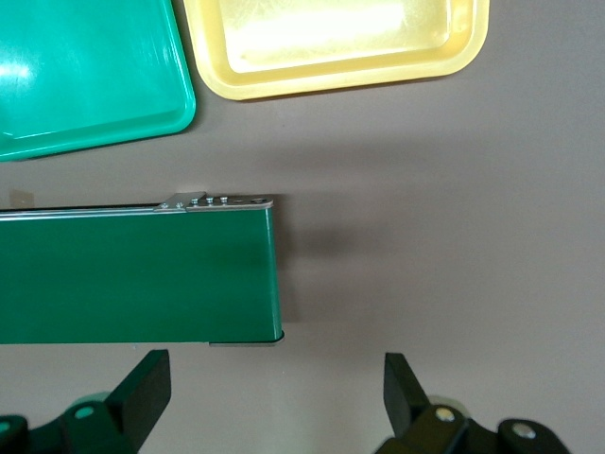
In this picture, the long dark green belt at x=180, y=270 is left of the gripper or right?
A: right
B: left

B

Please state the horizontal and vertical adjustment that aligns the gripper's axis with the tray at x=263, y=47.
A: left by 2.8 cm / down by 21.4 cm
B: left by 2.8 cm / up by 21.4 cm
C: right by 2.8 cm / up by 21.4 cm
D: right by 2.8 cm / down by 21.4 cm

B

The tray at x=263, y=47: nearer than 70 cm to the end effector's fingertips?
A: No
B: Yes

B

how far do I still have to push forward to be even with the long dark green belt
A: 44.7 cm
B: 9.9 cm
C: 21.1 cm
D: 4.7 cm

C

